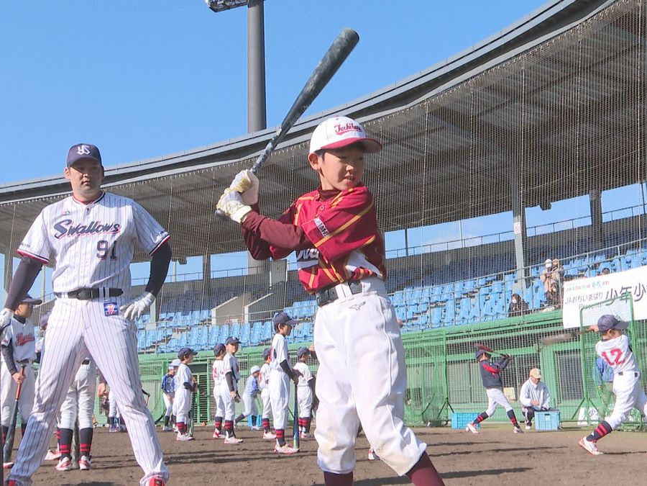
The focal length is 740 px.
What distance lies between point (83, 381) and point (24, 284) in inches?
184

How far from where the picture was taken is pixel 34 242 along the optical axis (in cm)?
491

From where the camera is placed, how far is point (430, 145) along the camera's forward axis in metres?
25.4

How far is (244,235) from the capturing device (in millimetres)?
3932

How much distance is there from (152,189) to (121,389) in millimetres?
26935

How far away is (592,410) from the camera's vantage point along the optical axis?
16.7 meters

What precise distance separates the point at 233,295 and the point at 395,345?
31.4 meters

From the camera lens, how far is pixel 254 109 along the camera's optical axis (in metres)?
36.5

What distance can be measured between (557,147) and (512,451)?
617 inches

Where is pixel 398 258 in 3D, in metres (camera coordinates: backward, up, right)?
(-30.70, -0.63, 3.12)

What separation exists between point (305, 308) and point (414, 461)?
2619cm

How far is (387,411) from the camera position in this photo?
346cm

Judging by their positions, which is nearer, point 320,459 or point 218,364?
point 320,459

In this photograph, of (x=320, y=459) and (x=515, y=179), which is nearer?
(x=320, y=459)

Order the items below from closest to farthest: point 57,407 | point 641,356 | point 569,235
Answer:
point 57,407 → point 641,356 → point 569,235

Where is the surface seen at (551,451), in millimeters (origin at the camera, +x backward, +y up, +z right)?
(-10468, -2929, 3216)

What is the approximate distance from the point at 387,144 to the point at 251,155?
5.13m

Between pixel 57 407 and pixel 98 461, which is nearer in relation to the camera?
pixel 57 407

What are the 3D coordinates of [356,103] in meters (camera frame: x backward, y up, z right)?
(-23.30, 4.41, 1.05)

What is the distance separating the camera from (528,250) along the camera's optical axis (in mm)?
25515

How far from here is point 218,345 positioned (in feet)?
53.4

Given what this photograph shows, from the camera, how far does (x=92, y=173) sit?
16.7ft

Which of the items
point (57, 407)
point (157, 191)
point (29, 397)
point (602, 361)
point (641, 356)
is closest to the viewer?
point (57, 407)
